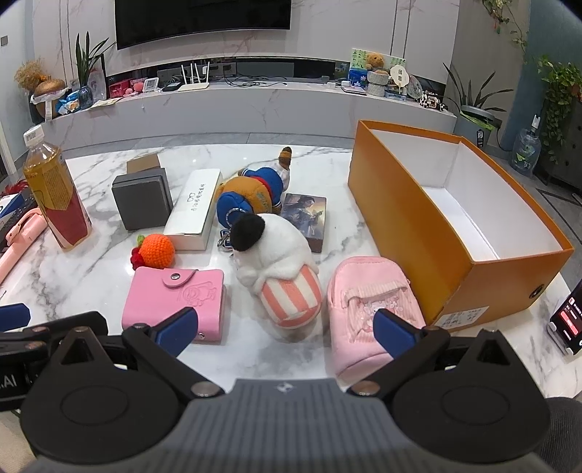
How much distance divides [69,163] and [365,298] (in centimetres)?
73.4

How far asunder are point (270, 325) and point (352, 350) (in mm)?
85

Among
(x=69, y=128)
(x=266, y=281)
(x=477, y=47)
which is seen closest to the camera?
(x=266, y=281)

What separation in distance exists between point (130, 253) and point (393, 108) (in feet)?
5.507

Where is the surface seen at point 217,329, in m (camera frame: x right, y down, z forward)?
(-0.060, 0.073, 0.224)

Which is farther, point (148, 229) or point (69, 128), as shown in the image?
point (69, 128)

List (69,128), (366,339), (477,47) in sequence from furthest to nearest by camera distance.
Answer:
1. (69,128)
2. (477,47)
3. (366,339)

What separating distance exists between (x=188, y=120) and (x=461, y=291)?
1.757 m

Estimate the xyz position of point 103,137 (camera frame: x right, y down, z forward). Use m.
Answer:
(-1.332, -0.780, 1.545)

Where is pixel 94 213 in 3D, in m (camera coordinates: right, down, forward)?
(-0.316, -0.052, 0.364)

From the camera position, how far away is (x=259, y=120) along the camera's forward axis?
1.552 meters

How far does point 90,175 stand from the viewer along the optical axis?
1.494 ft

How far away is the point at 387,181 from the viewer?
292mm

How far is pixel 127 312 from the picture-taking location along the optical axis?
0.221 m

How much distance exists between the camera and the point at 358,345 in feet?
0.649

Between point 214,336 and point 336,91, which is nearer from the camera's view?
point 214,336

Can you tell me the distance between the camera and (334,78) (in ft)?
5.242

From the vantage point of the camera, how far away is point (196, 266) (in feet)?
0.978

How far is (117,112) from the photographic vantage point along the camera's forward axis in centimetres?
143.1

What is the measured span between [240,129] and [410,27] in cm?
137.4

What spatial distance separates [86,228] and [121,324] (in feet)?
0.590

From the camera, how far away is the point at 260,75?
159.5 centimetres

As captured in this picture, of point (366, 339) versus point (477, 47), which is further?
point (477, 47)
